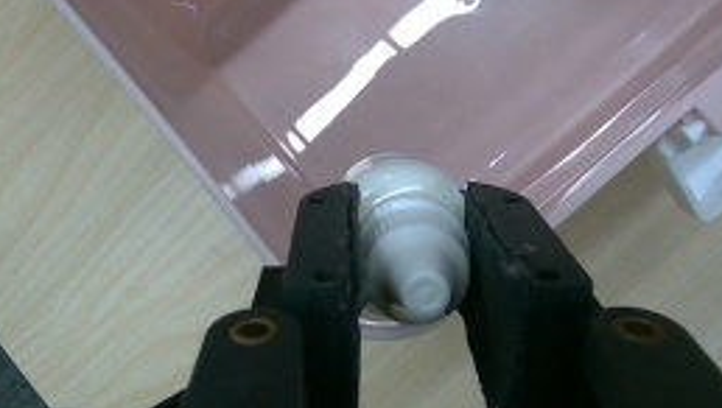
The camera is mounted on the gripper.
From the viewpoint of this photo, the small white tube at (404, 191) is 9.7 centimeters away.
The direct distance between the small white tube at (404, 191) and the point at (493, 96) works out to 17.5 centimeters.
The distance between the lens and the point at (76, 216) is 27.7 centimeters.
The distance from the point at (124, 9) to the point at (82, 143) is 11.1 centimeters.
The camera is separated from the point at (82, 143) by 27.7 centimeters.
From the lens, the point at (342, 361) is about 7.4 centimeters away.
